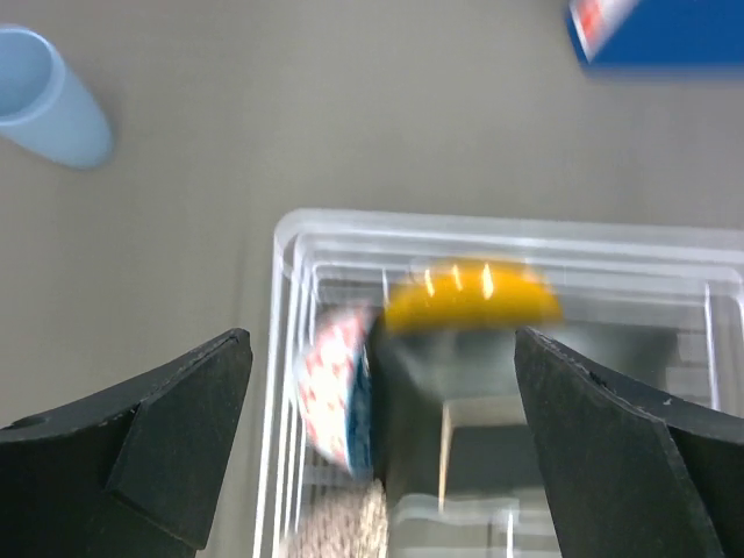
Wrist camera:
Query: Would nudging the light blue cup a little to the right in the camera's view make the gap between the light blue cup and the gripper smaller or larger?
Result: smaller
Query: Viewing the camera frame through a mirror by mistake, on which side of the gripper would the light blue cup seem to be, left or right?
Result: right
